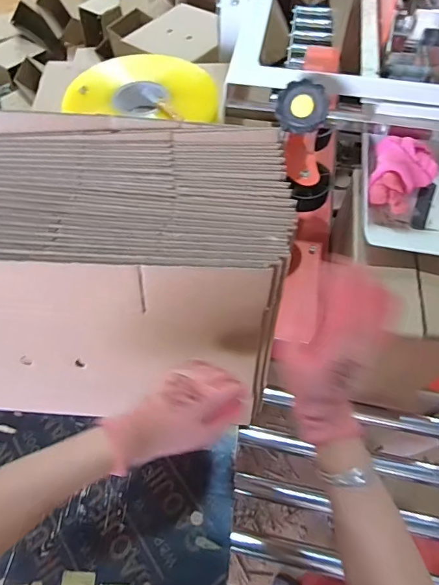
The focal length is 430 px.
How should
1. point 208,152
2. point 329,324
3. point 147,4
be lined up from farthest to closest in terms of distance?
1. point 147,4
2. point 208,152
3. point 329,324

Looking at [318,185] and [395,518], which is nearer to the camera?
[395,518]

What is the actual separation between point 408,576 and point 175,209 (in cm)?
42.0

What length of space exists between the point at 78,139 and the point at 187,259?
9.77 inches

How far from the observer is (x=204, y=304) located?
1.614 feet

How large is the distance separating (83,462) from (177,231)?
0.827 ft

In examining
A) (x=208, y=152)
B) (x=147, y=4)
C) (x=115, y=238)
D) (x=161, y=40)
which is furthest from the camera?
(x=147, y=4)

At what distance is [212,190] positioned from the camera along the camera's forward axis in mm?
508

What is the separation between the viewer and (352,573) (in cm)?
42.0

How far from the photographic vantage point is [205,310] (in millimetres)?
499

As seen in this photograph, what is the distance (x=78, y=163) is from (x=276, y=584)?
1.457 metres

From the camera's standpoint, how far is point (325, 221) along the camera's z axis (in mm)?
794

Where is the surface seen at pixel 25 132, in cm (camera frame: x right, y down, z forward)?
(-26.7, -22.0, 55.5)

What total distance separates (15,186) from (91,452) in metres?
0.329

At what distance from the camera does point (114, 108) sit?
0.672 meters

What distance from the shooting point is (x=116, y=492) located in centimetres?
63.5

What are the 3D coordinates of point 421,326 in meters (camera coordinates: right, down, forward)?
(0.233, 0.037, 0.512)

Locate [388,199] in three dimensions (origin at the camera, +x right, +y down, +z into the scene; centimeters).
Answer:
(21.8, -12.2, 56.0)

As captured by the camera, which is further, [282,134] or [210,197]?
[282,134]

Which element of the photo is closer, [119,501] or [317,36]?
[119,501]

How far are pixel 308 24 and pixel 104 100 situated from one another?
1.005 m

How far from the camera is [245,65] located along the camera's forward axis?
613 mm

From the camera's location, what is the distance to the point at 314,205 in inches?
24.48
